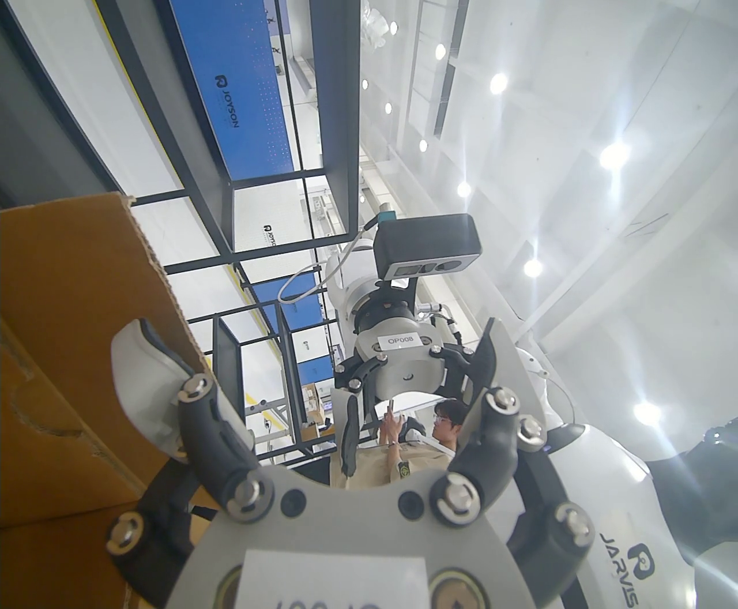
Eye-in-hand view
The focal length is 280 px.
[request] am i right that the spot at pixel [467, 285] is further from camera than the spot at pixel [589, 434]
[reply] Yes
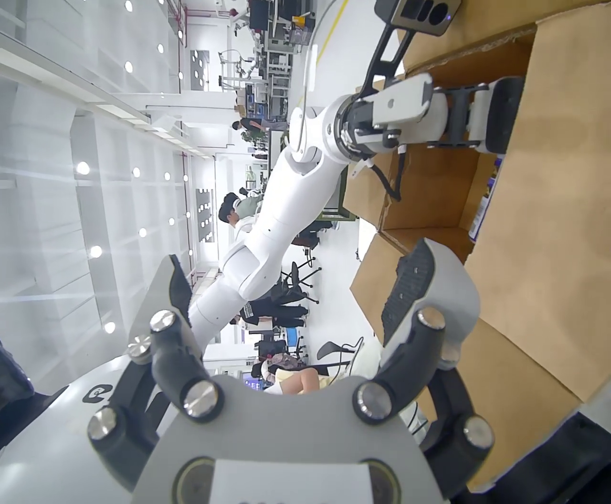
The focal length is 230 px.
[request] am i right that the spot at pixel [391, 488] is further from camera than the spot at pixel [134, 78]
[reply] No
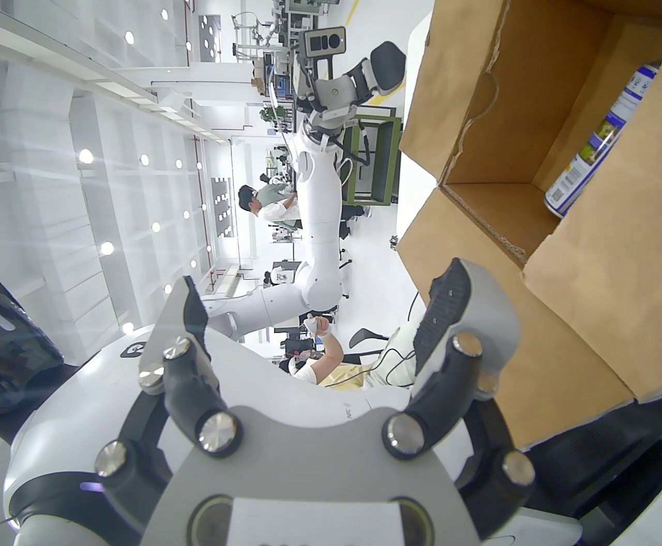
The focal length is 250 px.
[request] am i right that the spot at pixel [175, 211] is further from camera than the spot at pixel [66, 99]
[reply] Yes
